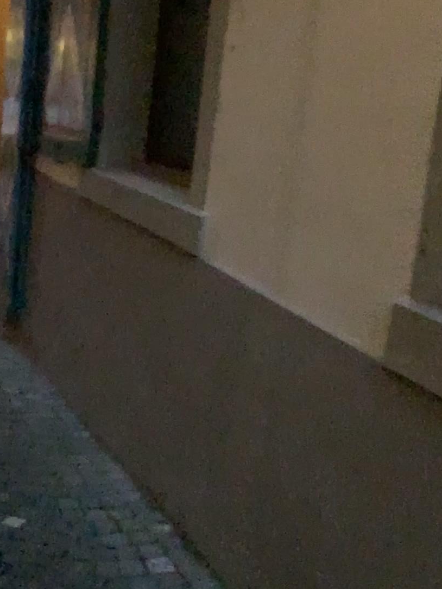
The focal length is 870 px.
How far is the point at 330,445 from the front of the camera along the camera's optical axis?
2145 millimetres

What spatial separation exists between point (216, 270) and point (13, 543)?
1046mm

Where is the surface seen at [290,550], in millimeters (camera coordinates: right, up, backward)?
(181, -664, -2307)

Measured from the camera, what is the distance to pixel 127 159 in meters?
3.76

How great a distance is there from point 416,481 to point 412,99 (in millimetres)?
833

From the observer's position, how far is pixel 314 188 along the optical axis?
2273 millimetres

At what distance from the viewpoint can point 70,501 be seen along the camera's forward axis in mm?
3043

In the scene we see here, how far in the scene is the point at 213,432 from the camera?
8.90 ft

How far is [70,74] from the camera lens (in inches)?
163

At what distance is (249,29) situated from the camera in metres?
2.60

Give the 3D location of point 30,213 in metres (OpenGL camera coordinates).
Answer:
(-1.04, 0.44, -4.72)

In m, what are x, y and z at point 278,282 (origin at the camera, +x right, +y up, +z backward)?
(0.16, 0.03, -2.43)

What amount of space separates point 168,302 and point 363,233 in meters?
1.13

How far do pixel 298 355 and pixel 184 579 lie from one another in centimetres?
82

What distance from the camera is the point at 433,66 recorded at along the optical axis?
1834mm

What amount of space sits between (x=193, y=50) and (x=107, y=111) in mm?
467

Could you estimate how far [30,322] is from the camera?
4752 mm
